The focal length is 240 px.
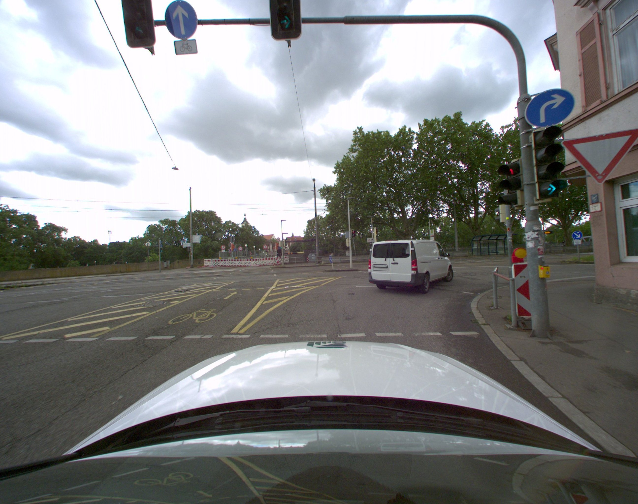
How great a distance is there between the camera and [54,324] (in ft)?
18.2

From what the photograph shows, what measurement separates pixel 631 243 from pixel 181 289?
14630mm

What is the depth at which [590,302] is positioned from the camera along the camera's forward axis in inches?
224

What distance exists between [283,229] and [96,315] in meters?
25.9

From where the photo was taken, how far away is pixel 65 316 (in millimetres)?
6422

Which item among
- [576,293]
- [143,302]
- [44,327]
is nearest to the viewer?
[44,327]

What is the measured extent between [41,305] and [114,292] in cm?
273

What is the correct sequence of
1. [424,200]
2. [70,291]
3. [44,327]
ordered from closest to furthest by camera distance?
[44,327] < [70,291] < [424,200]

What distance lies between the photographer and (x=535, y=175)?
3.84 m

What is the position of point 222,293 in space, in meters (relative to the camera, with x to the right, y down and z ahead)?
(-3.85, 1.63, 9.07)

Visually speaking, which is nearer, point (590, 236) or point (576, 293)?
point (590, 236)

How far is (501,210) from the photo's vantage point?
126ft

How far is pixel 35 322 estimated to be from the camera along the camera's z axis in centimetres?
594

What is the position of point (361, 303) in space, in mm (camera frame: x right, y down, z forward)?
(1082, 1508, 6861)

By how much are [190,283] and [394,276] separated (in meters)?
11.5

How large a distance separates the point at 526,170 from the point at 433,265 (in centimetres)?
531

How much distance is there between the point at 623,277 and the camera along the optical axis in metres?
5.01

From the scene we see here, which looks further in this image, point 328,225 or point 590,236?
point 328,225

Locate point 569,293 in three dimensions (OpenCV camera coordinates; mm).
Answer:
(6882, 1178, 6674)

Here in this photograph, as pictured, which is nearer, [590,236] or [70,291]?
[590,236]

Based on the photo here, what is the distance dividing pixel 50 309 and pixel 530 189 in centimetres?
1322

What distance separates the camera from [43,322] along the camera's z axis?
585cm

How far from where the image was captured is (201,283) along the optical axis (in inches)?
535
